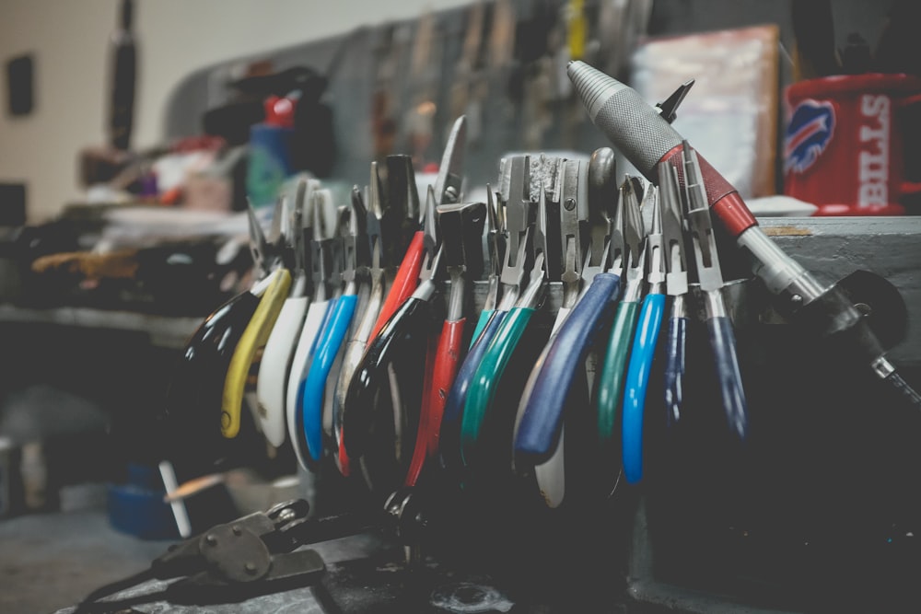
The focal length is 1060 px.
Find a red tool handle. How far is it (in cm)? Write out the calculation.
Location: (437, 395)
Opposite edges: (413, 485), (459, 319)
Size in pixels = √((459 - 413)² + (485 - 319)²) = 172 px
Actual size ≈ 7.8 cm
Depth = focal length · actual size / size in pixels = 1060 · 7.8 / 172 = 48.1 cm
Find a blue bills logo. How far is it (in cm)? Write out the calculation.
Location: (808, 134)
Opposite edges: (792, 170), (821, 102)
Size in pixels = √((821 - 792)² + (170 - 102)²) = 74 px
Actual size ≈ 3.8 cm
Depth = focal length · actual size / size in pixels = 1060 · 3.8 / 74 = 54.4 cm
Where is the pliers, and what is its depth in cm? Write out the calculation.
Location: (569, 351)
Opposite edges: (544, 500), (611, 157)
Size in pixels = √((611 - 544)² + (500 - 157)²) = 349 px
Actual size ≈ 13.9 cm
Depth = focal length · actual size / size in pixels = 1060 · 13.9 / 349 = 42.2 cm
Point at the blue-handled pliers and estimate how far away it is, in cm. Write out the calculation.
Location: (643, 346)
Opposite edges: (629, 481), (657, 189)
Size in pixels = √((657 - 629)² + (481 - 189)²) = 293 px
Actual size ≈ 11.8 cm
Depth = focal length · actual size / size in pixels = 1060 · 11.8 / 293 = 42.7 cm
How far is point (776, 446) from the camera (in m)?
0.508
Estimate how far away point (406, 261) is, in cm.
51.7
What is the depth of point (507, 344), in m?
0.443
